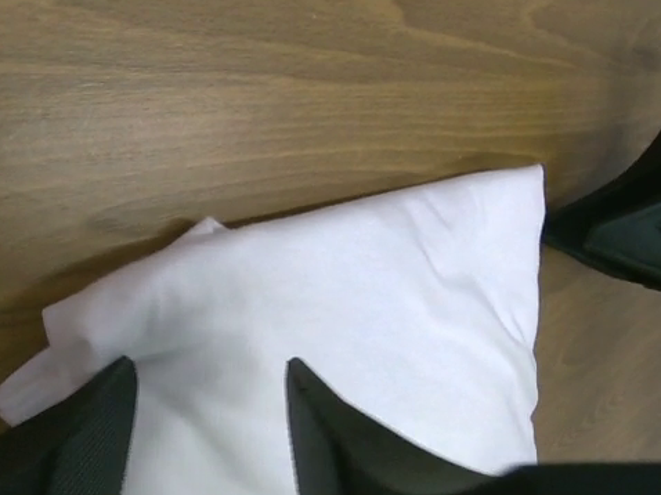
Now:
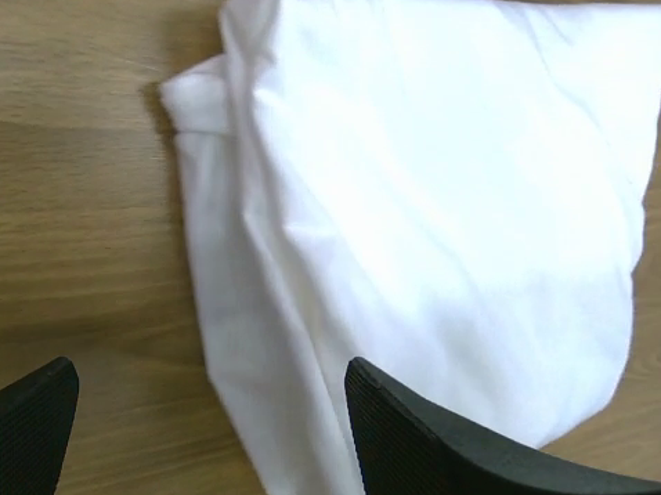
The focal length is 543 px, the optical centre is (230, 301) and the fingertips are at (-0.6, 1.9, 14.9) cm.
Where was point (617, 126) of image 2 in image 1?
[502, 297]
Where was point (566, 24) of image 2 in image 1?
[446, 207]
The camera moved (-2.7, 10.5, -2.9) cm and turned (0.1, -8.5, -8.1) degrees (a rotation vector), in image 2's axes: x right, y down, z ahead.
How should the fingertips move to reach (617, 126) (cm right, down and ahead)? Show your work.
In image 1: (502, 297)
Lens distortion: small
Without the rotation = (502, 297) rotated by (-0.1, 8.5, 8.1) degrees = (609, 346)
Shift in y = 346 - 126 = 220 px
Pixels from centre = 346 - 301 = 45 px
Depth = (focal length · move down - pixels from centre · move ahead) / shift = (543 · 10.5 - 45 · (-2.9)) / 220 = (5701.5 - (-130.5)) / 220 = 5832 / 220 = 26.5 cm
Right of the camera ≈ 19.2 cm
Down from the camera ≈ -8.6 cm
From the fingertips = (right, down, depth) - fingertips = (19.2, -8.6, 26.5) - (-0.6, 1.9, 14.9) = (19.8, -10.5, 11.6) cm
Is that point where the fingertips would close? no
